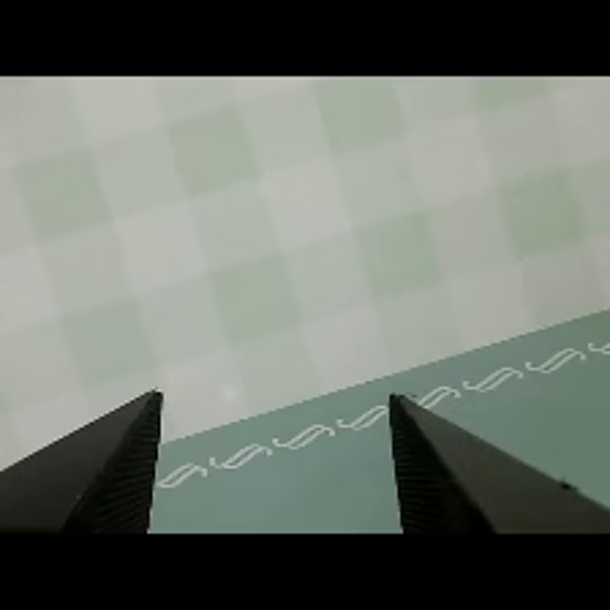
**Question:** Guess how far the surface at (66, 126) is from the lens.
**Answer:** approximately 32.5 centimetres

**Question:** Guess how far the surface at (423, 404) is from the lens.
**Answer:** approximately 34.2 centimetres

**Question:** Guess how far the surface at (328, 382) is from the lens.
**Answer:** approximately 33.9 centimetres

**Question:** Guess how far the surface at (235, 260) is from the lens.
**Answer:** approximately 33.3 centimetres

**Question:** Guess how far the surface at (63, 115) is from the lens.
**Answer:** approximately 32.5 centimetres

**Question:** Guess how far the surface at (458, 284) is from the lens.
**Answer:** approximately 34.0 centimetres

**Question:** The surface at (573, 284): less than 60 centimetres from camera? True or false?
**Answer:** true

